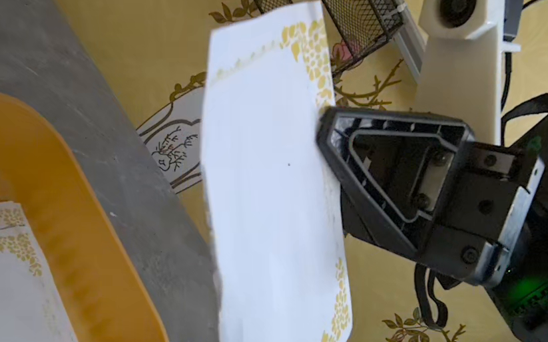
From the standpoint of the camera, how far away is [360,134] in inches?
7.92

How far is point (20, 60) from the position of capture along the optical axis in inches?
19.16

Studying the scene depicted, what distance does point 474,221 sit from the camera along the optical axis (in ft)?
0.643

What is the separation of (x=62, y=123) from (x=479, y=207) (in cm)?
44.9

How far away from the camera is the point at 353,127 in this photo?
198 mm

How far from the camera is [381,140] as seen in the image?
210 millimetres

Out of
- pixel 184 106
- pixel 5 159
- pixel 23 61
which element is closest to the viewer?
pixel 5 159

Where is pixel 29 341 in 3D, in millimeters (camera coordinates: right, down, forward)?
(-171, 112, 295)

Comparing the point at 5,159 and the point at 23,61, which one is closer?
the point at 5,159

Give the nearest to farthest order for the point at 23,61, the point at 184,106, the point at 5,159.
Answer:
the point at 5,159
the point at 23,61
the point at 184,106

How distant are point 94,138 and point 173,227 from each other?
0.152 metres

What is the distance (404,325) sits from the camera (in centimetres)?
75.4

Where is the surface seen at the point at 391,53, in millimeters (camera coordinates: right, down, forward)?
(169, -157, 680)

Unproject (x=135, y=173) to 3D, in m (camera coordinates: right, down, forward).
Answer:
(-0.186, 0.005, 0.589)

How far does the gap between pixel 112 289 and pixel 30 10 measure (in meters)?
0.383

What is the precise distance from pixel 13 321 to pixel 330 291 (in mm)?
228

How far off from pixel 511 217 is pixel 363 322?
24.21 inches

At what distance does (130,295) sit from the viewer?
35.4 centimetres

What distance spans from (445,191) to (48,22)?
56.9 cm

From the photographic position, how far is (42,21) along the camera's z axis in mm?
576

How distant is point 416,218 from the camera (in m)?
0.201

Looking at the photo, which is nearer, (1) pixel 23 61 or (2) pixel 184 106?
(1) pixel 23 61
